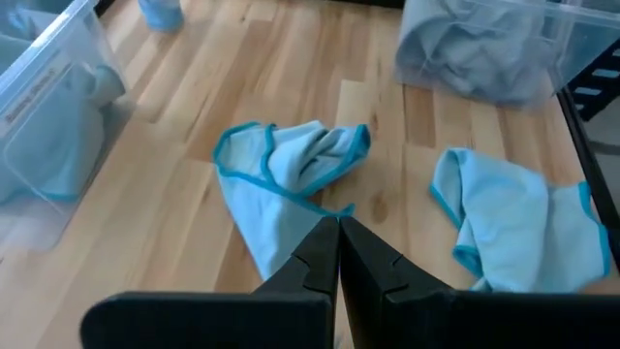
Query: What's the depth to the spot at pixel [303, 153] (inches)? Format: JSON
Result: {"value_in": 12.6}
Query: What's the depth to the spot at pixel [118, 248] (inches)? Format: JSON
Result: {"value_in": 12.5}
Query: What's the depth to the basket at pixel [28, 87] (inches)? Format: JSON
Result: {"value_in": 9.8}
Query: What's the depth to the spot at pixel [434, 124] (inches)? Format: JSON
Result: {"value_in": 16.6}
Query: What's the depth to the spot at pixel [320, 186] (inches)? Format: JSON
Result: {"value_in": 13.1}
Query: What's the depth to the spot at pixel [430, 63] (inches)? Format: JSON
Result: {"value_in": 16.9}
